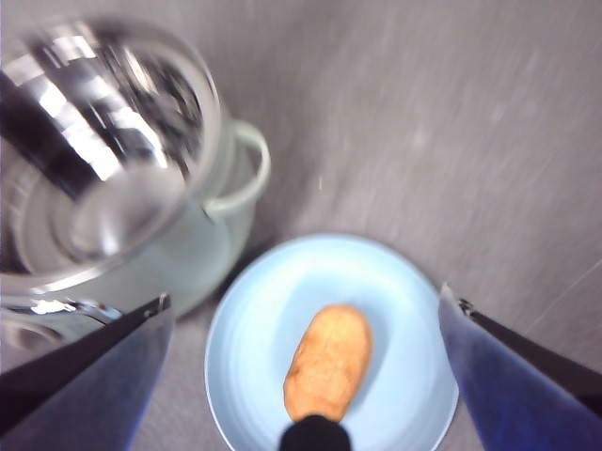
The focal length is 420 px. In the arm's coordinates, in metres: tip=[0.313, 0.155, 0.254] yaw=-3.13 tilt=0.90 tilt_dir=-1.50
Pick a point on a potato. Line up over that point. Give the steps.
Potato: pixel (329, 361)
Spot straight below the gripper: (322, 396)
Gap right in the picture: about 0.005 m
Gap up in the picture: about 0.022 m
Picture right, in the arm's axes = (cos(yaw), sin(yaw)) = (cos(-3.13), sin(-3.13)) = (-1.000, -0.012)
Picture up, in the arm's axes = (-sin(yaw), cos(yaw)) = (0.012, -1.000)
Move = gap right * picture right + gap up * picture up = 0.005 * (-1.000, -0.012) + 0.022 * (0.012, -1.000) = (-0.005, -0.022) m
New position = tip + move = (0.313, 0.155) + (-0.005, -0.022) = (0.308, 0.133) m
Length of the move = sqrt((-0.005)^2 + (-0.022)^2) = 0.023 m
Already lined up (within 0.02 m)? 0.023 >= 0.02, so no
